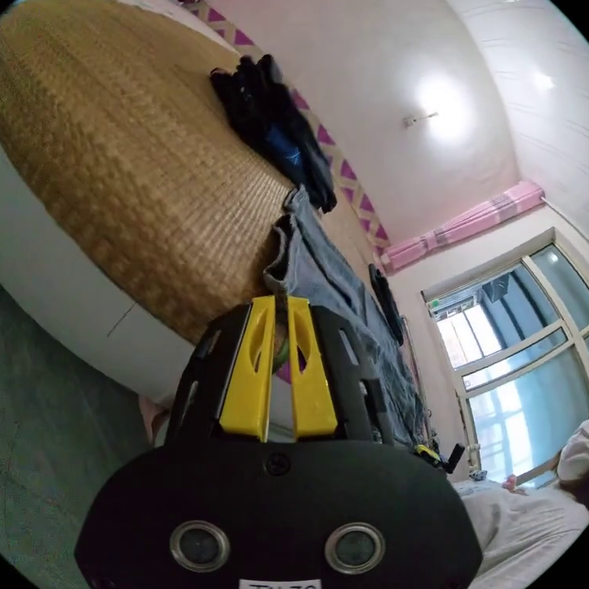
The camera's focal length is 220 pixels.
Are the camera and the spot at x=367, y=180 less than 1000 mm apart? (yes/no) No.
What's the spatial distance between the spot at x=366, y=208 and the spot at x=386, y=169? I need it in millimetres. 461 mm.
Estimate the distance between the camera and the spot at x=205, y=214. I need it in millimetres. 198 mm.
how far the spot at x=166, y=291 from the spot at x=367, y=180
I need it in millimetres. 2256 mm.
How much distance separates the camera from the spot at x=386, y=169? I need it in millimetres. 1826 mm.
